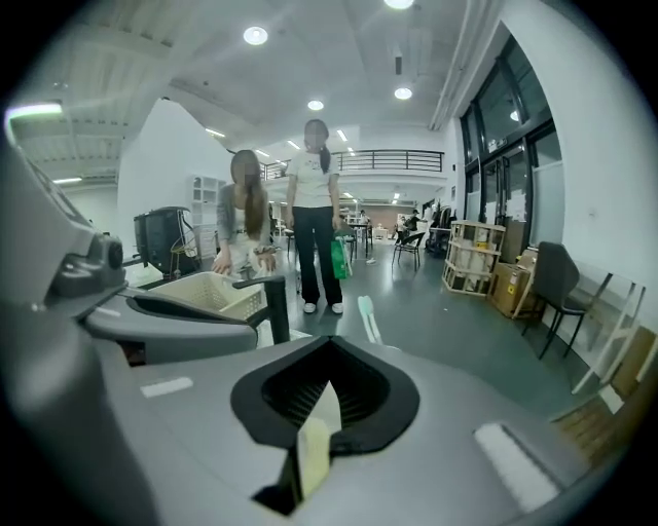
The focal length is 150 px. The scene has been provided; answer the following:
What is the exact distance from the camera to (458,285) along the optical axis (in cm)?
160.6

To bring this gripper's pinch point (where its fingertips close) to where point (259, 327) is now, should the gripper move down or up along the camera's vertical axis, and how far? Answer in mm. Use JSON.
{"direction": "down", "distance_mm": 103}

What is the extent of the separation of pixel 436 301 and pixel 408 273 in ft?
2.993

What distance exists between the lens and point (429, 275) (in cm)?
223.1

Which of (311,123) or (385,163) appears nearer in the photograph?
(311,123)

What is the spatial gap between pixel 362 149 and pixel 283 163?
3.251 meters

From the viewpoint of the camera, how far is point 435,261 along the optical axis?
303.1 cm

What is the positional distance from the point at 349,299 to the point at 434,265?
2176mm

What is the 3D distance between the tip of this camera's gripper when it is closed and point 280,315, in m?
0.216

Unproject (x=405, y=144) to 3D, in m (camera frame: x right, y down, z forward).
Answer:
(2.455, -3.882, 4.206)

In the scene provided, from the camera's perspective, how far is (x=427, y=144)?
393.3cm

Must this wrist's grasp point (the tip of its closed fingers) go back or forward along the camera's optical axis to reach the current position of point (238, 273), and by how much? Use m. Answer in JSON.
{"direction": "forward", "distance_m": 0.792}

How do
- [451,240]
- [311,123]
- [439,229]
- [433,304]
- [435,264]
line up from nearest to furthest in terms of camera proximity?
1. [311,123]
2. [433,304]
3. [451,240]
4. [435,264]
5. [439,229]

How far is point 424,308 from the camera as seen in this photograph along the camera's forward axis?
4.531ft

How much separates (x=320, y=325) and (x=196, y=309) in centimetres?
119.5

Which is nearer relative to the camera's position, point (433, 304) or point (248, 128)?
point (433, 304)

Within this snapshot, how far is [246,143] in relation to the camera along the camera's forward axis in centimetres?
503.1

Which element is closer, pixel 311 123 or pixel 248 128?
pixel 311 123

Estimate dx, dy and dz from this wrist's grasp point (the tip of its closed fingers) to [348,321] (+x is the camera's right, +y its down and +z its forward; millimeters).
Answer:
(138, 463, 1137)

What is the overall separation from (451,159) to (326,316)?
536.3 centimetres

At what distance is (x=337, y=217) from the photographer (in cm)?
116.4

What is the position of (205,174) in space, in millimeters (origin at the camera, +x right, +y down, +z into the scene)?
(-2945, -1983, 2708)

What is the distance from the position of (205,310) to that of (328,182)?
1204 mm

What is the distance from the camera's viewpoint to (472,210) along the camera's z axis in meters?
3.045

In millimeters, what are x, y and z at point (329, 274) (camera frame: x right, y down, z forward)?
(-24, 125, 1271)

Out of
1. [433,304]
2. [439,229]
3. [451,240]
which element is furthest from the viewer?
[439,229]

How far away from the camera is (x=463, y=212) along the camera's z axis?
11.080ft
